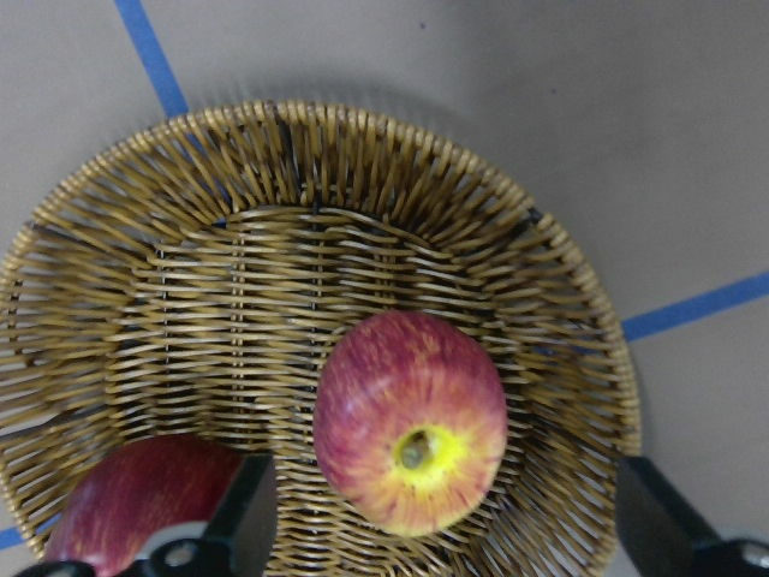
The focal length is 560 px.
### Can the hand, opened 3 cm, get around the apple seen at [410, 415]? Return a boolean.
false

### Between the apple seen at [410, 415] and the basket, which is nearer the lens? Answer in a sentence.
Looking at the basket and the apple seen at [410, 415], the camera sits closer to the apple.

